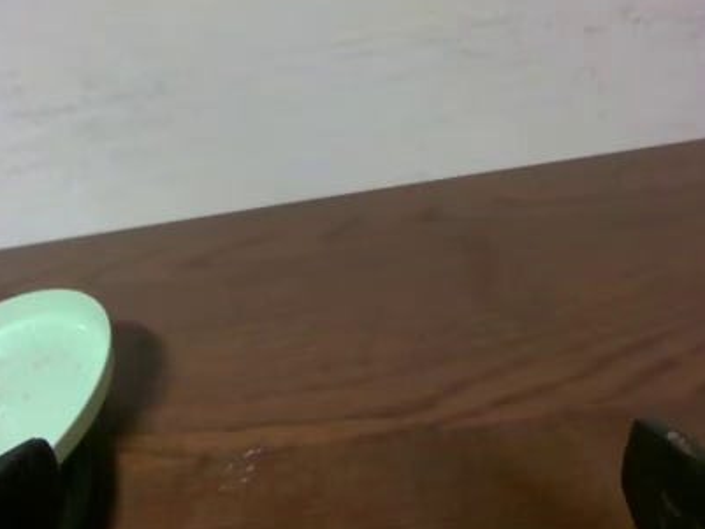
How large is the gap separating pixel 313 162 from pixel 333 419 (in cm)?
33.2

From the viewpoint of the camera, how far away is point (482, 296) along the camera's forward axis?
43.0 centimetres

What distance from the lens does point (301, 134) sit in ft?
1.928

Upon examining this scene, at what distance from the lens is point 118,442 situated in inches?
13.47

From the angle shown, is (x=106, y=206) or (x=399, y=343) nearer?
(x=399, y=343)

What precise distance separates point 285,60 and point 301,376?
326mm

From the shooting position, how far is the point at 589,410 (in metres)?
0.323

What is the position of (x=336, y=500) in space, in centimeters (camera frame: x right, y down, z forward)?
(-0.8, 12.1, 29.0)

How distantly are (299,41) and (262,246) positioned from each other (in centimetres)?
20.0

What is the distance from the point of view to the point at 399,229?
54.0cm

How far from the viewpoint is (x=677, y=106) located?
61.2cm

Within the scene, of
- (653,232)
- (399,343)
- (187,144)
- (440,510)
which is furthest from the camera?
(187,144)

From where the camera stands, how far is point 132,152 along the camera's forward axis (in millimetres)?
577

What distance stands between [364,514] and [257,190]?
404mm

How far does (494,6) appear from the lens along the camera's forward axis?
54.6 centimetres

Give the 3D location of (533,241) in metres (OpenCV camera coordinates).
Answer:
(0.153, -0.019, 0.490)

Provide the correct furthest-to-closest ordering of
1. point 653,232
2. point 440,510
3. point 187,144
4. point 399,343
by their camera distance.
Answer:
point 187,144 → point 653,232 → point 399,343 → point 440,510

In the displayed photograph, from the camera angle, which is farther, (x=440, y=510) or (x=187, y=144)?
(x=187, y=144)

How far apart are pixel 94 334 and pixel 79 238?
0.290 metres

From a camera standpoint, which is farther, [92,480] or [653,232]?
[653,232]

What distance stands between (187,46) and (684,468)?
551mm

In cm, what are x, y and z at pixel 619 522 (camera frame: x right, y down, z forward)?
(12.1, 11.8, 26.3)

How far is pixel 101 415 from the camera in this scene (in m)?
0.365
